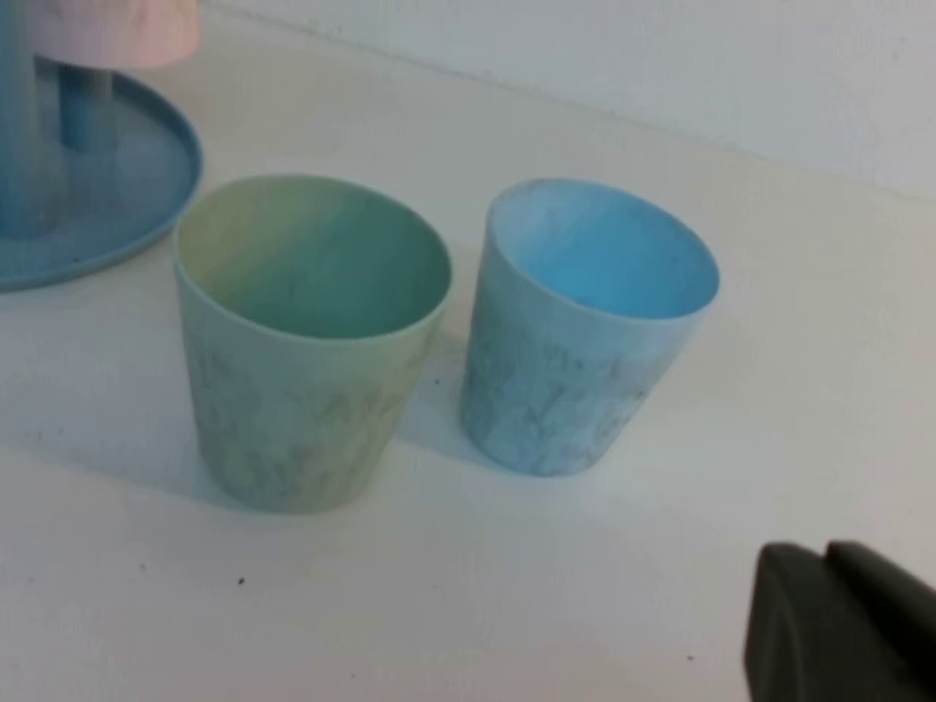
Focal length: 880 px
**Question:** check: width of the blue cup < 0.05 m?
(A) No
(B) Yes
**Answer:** A

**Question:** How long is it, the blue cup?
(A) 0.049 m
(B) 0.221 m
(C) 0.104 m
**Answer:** C

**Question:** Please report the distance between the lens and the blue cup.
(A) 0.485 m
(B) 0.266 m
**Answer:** B

